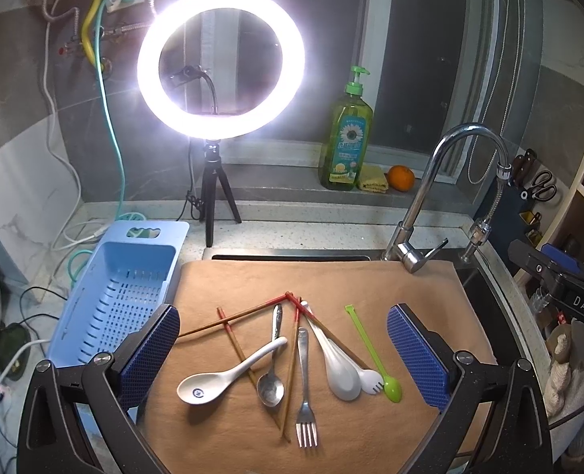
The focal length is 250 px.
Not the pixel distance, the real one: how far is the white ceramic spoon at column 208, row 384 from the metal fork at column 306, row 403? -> About 12.7 centimeters
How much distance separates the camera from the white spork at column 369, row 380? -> About 28.5 centimeters
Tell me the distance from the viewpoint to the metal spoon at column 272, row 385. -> About 27.8 centimeters
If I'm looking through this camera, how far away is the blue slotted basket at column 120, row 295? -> About 37.2 centimeters
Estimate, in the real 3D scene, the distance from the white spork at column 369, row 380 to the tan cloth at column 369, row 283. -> About 18.1 centimeters
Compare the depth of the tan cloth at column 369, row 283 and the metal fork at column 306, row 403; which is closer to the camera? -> The metal fork
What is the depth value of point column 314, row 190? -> About 56.2 centimeters
